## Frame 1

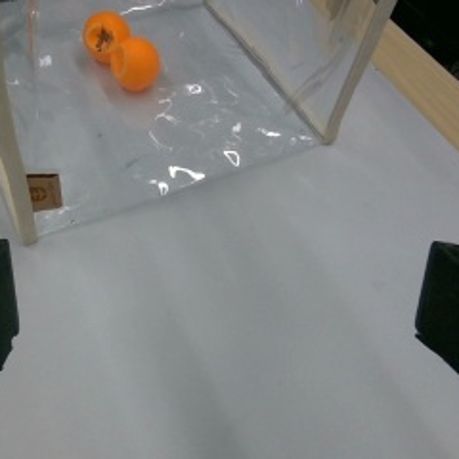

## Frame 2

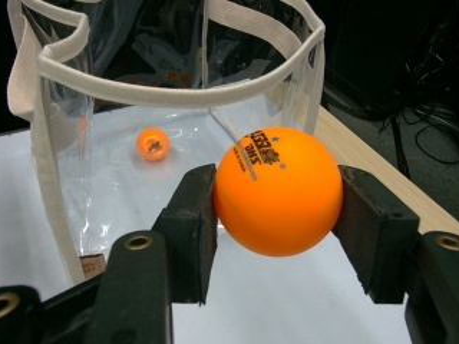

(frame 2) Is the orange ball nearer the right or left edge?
Left.
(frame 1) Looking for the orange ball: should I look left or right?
Left.
